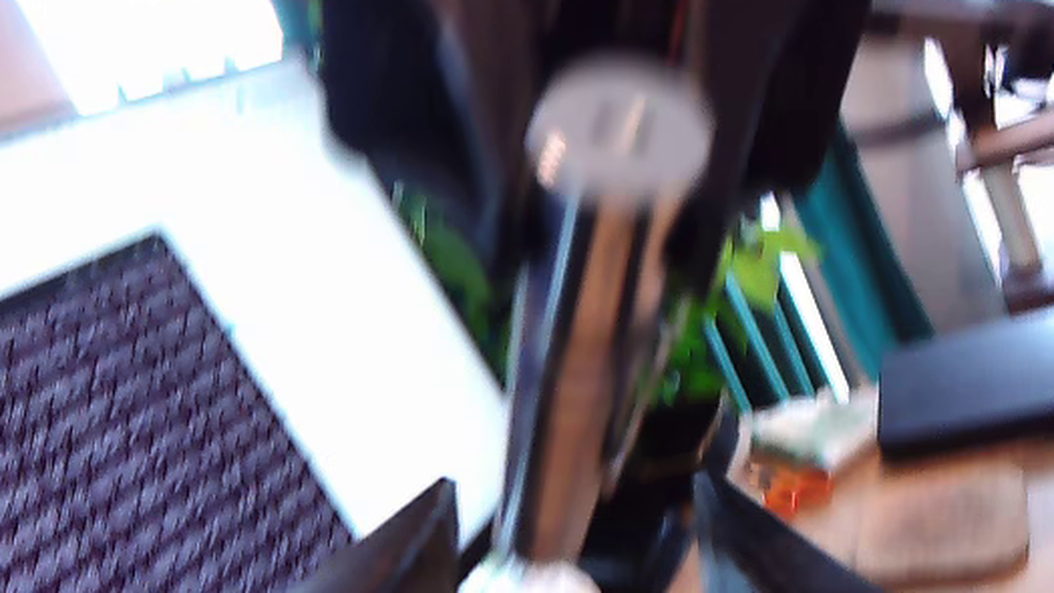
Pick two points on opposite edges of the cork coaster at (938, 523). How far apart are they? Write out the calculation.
Physical size ≈ 9.9 cm
Opposite edges: (860, 532), (1026, 516)
Apparent size = √((1026 - 860)² + (532 - 516)²) = 167 px
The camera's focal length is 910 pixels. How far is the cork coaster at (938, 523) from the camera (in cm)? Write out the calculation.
Depth = focal length × physical size / apparent size = 910 × 9.9 / 167 = 53.9 cm
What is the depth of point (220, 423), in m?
0.46
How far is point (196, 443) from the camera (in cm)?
44.7
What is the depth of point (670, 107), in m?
0.09
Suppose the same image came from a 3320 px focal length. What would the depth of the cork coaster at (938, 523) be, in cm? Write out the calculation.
Depth = focal length × physical size / apparent size = 3320 × 9.9 / 167 = 196.8 cm
